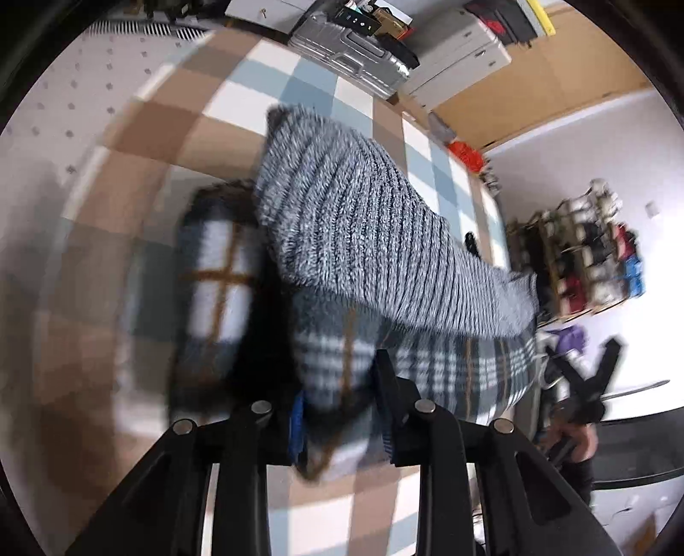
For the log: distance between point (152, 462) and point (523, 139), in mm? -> 2541 mm
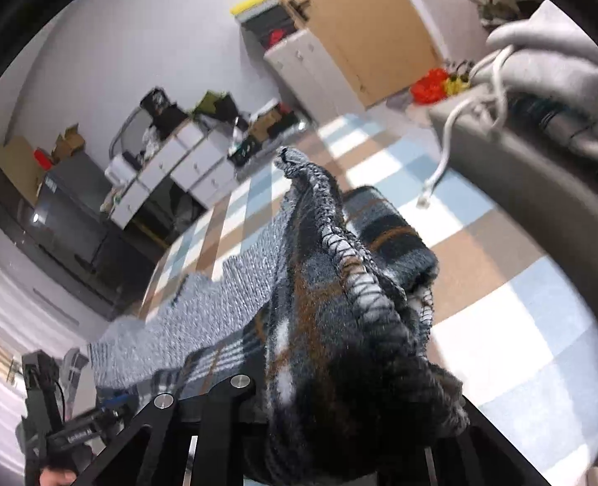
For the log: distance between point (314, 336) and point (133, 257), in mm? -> 2191 mm
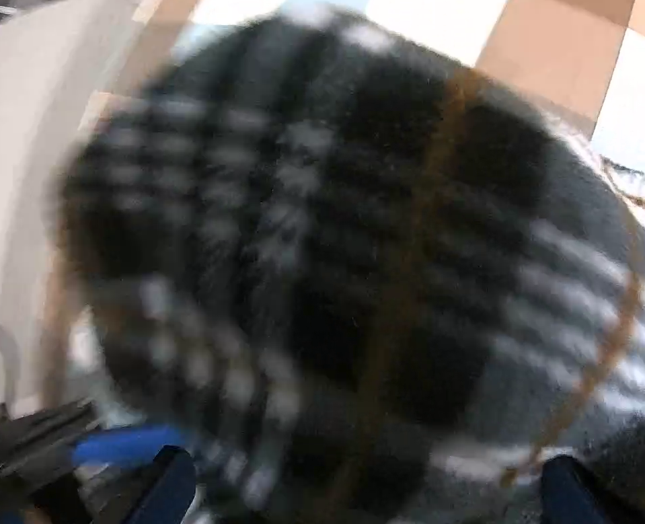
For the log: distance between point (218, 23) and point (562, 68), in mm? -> 179 mm
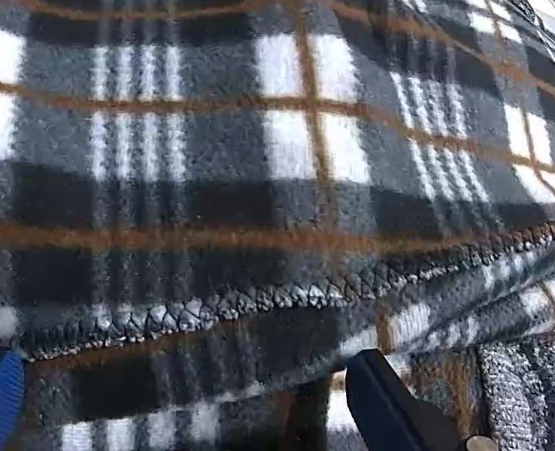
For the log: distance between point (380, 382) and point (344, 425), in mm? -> 30 mm
